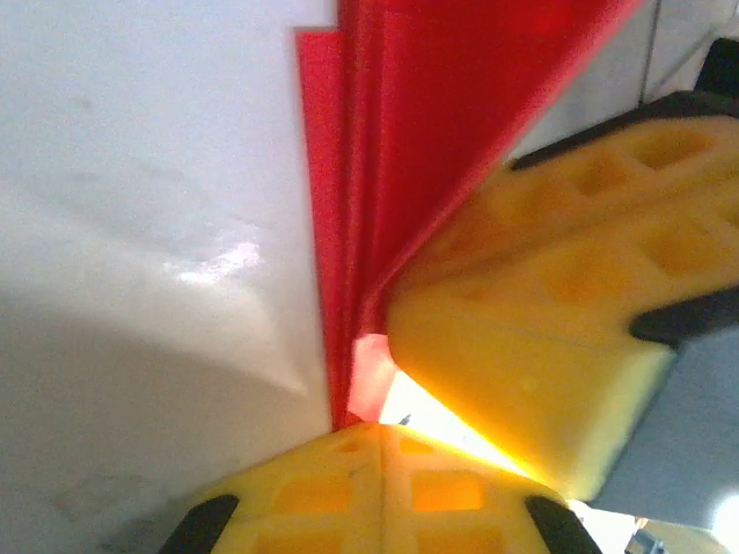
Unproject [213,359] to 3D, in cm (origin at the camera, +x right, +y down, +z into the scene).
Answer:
(-2.1, 1.1, 6.1)

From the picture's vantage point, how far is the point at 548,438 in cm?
6.4

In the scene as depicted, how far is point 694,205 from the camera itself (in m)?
0.06

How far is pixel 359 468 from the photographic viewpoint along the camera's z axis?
0.234 ft

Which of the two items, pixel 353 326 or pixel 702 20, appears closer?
pixel 353 326

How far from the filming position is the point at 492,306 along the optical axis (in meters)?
0.06

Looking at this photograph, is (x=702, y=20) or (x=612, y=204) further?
(x=702, y=20)

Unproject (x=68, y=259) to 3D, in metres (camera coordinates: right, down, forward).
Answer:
(-0.030, -0.002, 0.045)

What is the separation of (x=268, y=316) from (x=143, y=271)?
0.064 feet

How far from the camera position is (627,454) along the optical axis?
0.06 metres

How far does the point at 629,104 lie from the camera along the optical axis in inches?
5.58

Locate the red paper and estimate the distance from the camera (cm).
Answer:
(427, 103), 6.6 cm

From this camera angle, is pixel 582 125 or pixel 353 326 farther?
pixel 582 125

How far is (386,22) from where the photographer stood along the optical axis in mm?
60

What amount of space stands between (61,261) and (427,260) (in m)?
0.05

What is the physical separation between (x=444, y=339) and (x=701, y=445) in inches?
1.43

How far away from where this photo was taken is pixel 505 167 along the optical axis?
89 mm

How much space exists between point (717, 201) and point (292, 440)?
74 millimetres
